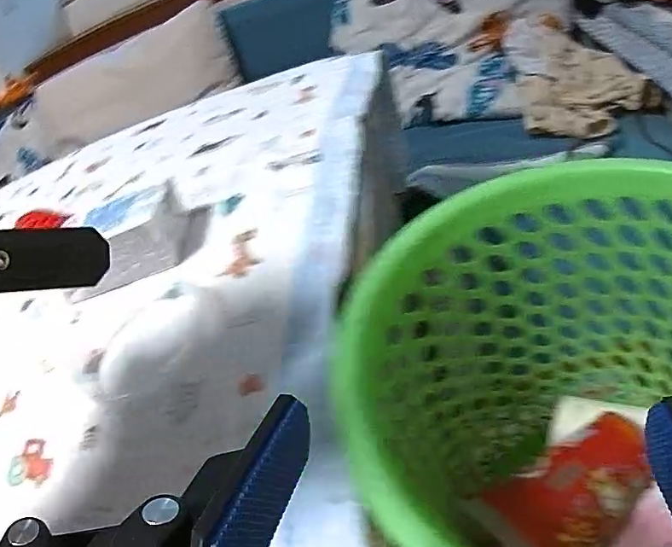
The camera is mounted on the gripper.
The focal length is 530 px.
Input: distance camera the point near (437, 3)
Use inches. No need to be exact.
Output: about 44 in
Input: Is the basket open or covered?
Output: Open at the top
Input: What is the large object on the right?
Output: A green plastic basket
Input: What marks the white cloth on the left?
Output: It has small, scattered colourful pictures printed on it.
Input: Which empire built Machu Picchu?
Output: The Inca Empire built Machu Picchu in the 15th century.
